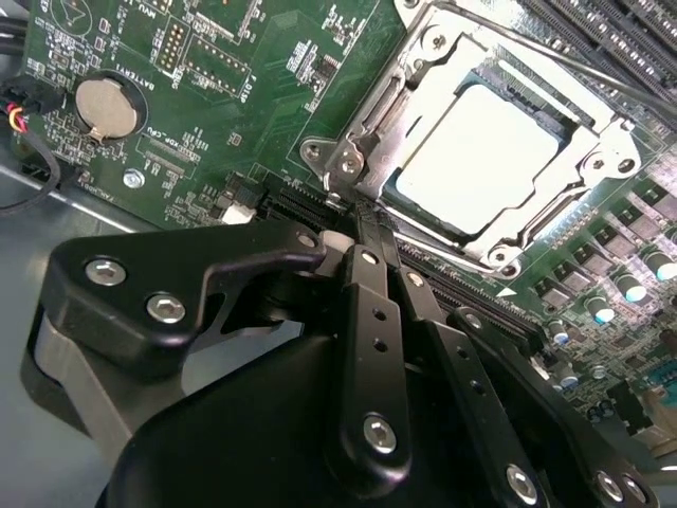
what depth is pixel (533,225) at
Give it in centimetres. 15.6 cm.
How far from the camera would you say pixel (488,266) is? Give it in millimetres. 170 mm.
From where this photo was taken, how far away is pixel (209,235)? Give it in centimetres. 9.3 cm.
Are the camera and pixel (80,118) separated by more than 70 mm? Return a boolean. True
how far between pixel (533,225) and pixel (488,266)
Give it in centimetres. 2.4 cm.
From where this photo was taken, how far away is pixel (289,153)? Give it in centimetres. 15.0 cm.
